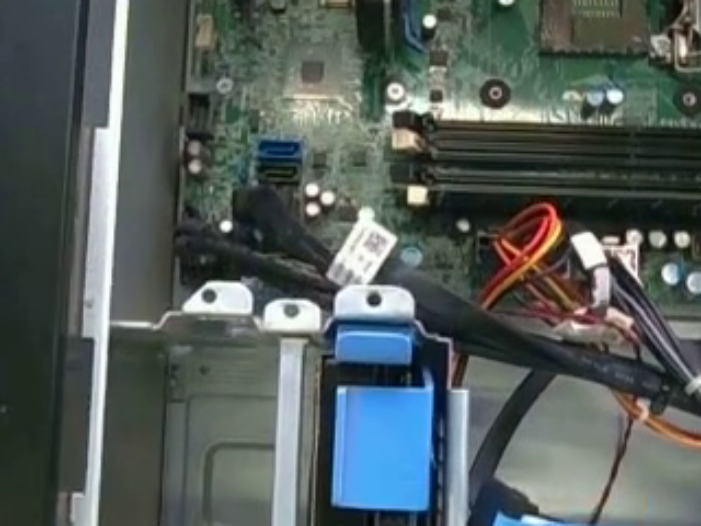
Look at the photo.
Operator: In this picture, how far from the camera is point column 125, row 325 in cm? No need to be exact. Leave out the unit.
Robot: 19
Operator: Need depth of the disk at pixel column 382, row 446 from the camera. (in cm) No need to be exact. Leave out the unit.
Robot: 19
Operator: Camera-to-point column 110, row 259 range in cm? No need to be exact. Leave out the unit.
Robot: 18
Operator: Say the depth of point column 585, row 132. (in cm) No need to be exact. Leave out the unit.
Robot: 33
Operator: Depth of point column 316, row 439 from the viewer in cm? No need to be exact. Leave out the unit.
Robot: 19
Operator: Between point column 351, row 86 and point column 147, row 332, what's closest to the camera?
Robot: point column 147, row 332
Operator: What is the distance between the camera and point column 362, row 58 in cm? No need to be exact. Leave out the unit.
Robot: 34
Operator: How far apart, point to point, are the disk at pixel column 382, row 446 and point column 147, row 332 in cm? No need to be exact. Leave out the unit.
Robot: 6
